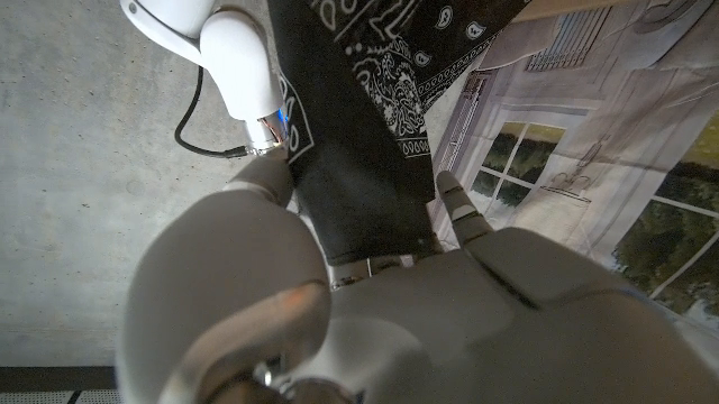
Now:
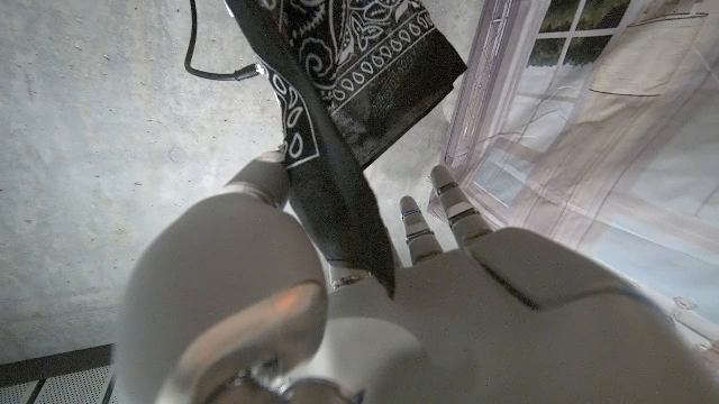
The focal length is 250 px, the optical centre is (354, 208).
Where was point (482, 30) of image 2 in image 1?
[442, 147]
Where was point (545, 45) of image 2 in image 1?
[485, 177]
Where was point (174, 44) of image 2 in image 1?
[159, 95]
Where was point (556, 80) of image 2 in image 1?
[490, 210]
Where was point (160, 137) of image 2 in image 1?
[122, 168]
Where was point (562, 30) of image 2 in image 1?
[497, 170]
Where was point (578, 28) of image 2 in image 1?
[508, 173]
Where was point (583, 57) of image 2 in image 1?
[510, 199]
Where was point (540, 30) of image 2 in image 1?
[483, 164]
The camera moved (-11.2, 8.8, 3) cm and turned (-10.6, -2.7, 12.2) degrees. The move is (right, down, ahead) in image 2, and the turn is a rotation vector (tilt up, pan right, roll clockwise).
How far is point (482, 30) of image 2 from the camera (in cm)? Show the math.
Match in image 1: (442, 147)
Lens distortion: small, but non-square pixels can throw off triangulation
Depth by eye ≈ 76.3 cm
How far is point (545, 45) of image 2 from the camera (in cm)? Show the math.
Match in image 1: (485, 177)
Lens distortion: small, but non-square pixels can throw off triangulation
Depth by eye ≈ 61.0 cm
